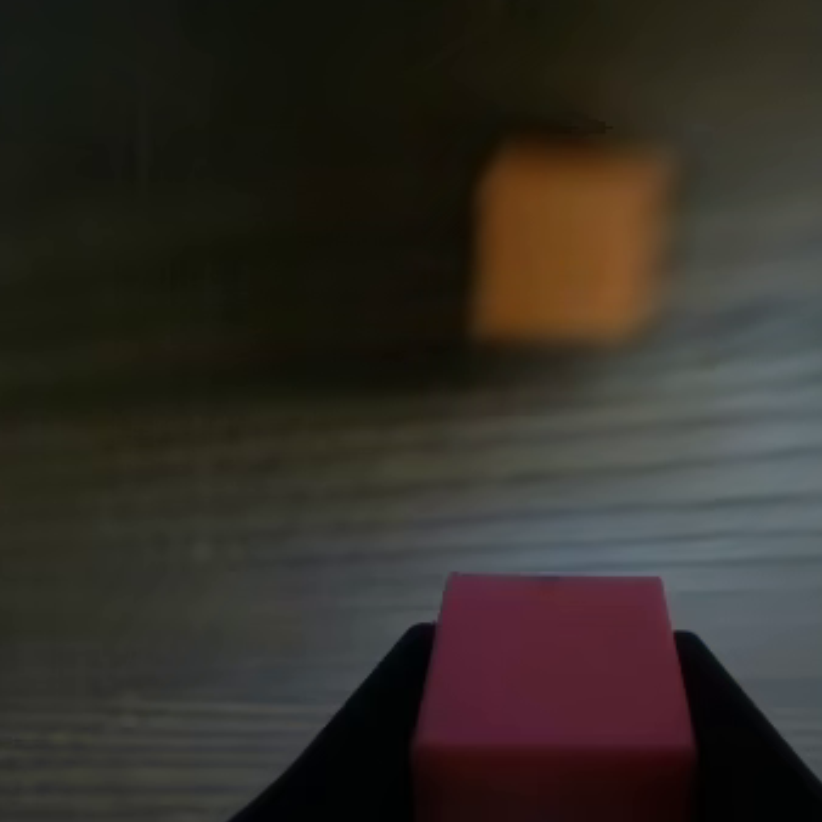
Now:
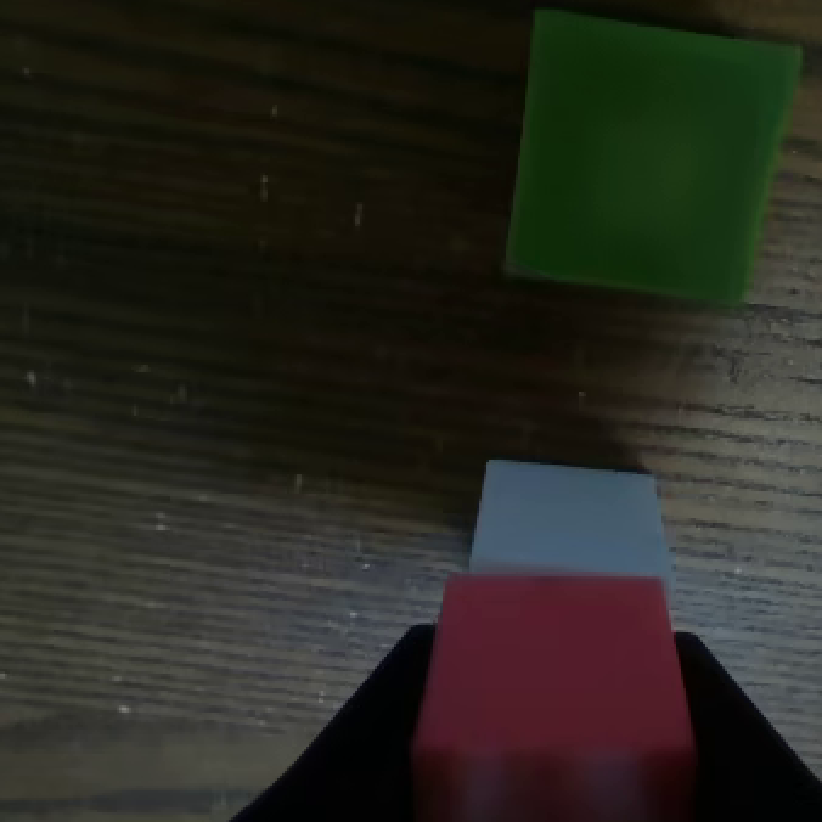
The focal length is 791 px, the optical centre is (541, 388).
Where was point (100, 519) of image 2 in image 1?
out of view
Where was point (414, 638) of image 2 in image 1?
on the gripper
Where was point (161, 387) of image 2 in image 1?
out of view
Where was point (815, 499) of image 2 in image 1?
out of view
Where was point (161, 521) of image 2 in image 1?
out of view
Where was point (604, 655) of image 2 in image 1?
on the gripper
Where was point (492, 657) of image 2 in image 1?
on the gripper
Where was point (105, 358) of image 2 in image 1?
out of view
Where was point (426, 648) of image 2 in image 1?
on the gripper
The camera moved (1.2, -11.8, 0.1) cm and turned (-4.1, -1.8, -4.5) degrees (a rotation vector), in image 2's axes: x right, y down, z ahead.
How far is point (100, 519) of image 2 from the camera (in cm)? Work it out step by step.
Same point in image 1: out of view, so can't triangulate
Estimated depth: about 12.7 cm
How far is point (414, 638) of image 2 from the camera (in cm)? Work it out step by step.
Same point in image 1: it moves with the camera, so can't triangulate
Estimated depth: about 9.3 cm
